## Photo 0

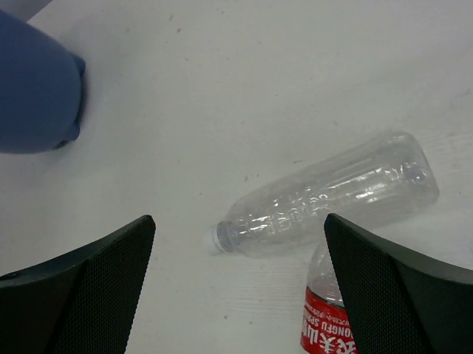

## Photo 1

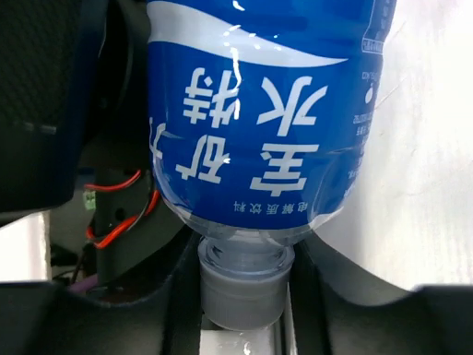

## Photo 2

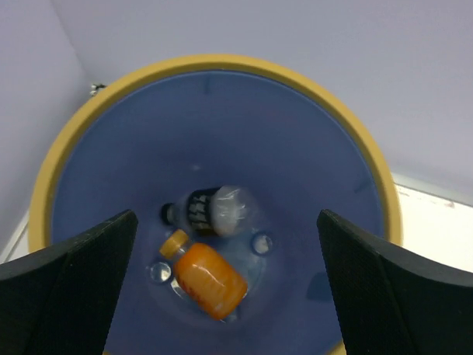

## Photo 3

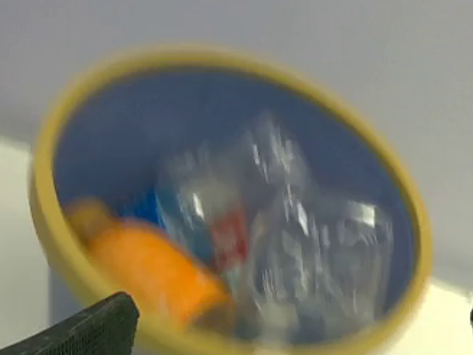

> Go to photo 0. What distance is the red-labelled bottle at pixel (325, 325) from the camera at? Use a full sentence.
The estimated depth of the red-labelled bottle at pixel (325, 325) from the camera is 214 mm.
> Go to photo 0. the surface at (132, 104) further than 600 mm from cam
No
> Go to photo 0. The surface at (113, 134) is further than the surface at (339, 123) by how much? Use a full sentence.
From the viewpoint, the surface at (113, 134) is farther than the surface at (339, 123) by approximately 163 mm.
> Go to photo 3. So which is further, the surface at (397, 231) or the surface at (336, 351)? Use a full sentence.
Of the surface at (397, 231) and the surface at (336, 351), the one sitting further away is the surface at (397, 231).
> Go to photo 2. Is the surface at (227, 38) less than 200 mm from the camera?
No
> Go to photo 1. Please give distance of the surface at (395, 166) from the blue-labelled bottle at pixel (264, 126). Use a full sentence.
Measured point to point, the surface at (395, 166) and the blue-labelled bottle at pixel (264, 126) are 89 mm apart.
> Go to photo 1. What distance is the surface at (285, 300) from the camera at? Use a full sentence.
The camera is separated from the surface at (285, 300) by 102 mm.
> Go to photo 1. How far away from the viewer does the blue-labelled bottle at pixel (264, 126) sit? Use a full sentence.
The distance from the camera to the blue-labelled bottle at pixel (264, 126) is 74 mm.
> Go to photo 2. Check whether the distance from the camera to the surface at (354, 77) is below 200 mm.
No
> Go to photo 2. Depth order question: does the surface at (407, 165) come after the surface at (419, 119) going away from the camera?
Yes
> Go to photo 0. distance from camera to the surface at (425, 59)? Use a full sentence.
Looking through the camera, the surface at (425, 59) is about 248 mm away.
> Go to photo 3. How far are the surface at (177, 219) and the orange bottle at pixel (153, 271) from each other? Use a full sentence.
The orange bottle at pixel (153, 271) lies at a distance from the surface at (177, 219) of about 55 mm.
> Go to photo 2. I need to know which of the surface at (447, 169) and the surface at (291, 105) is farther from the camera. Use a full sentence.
When the surface at (447, 169) and the surface at (291, 105) are compared by camera distance, the farther is the surface at (447, 169).
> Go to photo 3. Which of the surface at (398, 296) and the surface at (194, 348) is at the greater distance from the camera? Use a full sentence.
For the surface at (398, 296) versus the surface at (194, 348), the deeper object is the surface at (398, 296).
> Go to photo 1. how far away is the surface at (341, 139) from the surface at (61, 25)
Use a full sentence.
The surface at (61, 25) and the surface at (341, 139) sit about 60 mm from each other.
